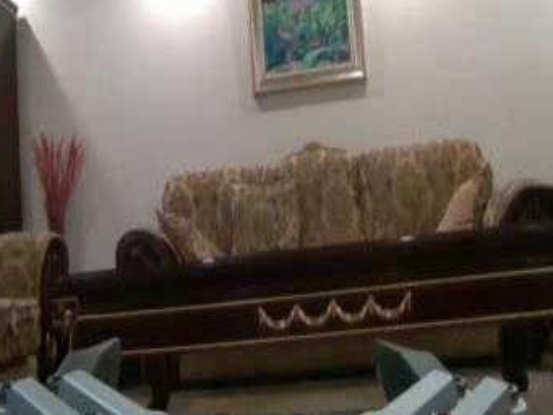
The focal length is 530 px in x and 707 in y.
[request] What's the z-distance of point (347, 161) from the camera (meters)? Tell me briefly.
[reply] Close to 3.39 m.
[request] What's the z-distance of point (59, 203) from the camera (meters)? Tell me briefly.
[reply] Close to 3.53 m.
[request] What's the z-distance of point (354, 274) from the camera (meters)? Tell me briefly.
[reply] Close to 1.57 m.
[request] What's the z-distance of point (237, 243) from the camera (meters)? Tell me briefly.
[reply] Close to 3.11 m.
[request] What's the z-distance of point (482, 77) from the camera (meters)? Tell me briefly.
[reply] Close to 3.62 m.
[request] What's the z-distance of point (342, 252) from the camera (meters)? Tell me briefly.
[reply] Close to 1.54 m.
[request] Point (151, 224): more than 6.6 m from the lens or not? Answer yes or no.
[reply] No.
